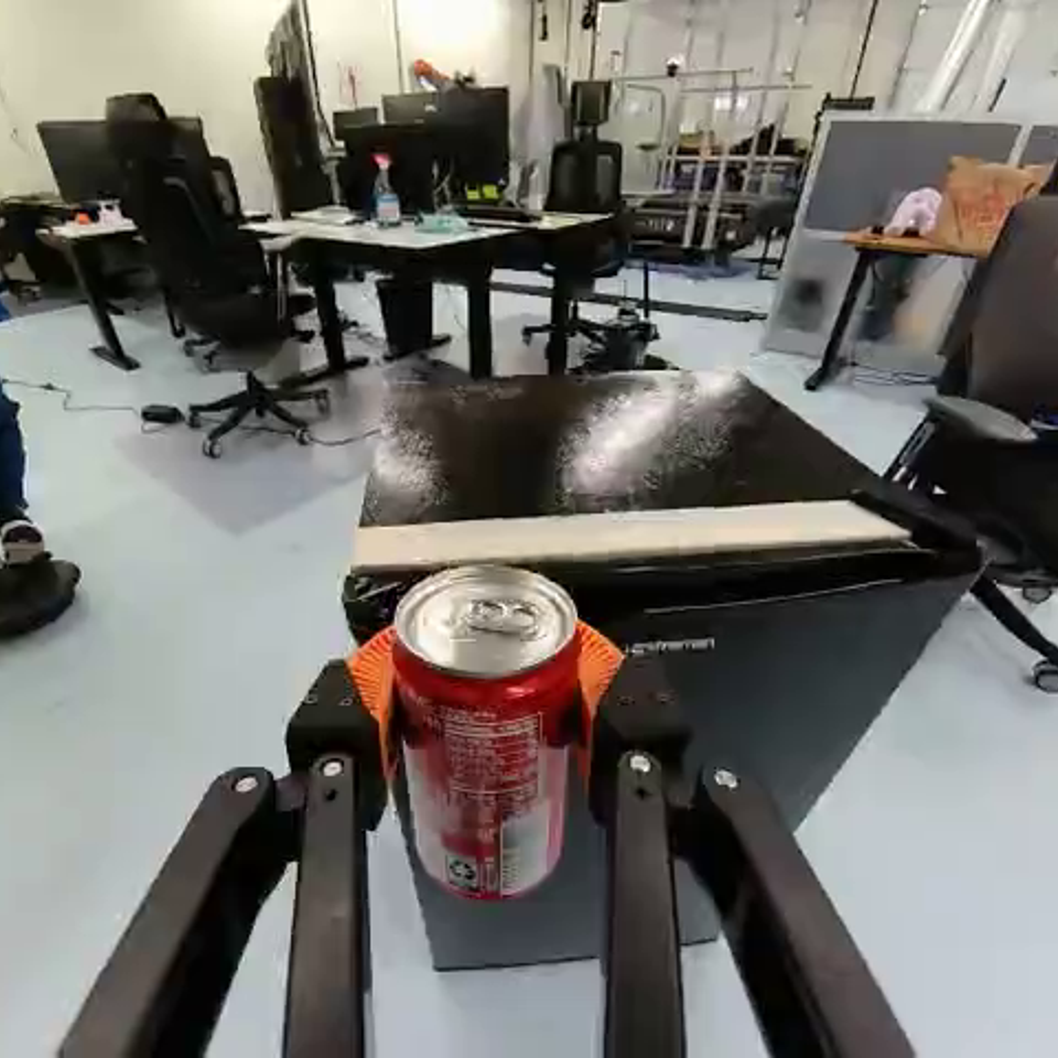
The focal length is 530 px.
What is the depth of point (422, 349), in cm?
343.1
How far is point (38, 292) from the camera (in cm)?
500.7
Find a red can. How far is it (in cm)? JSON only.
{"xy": [483, 633], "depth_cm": 15.2}
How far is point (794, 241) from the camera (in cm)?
307.2
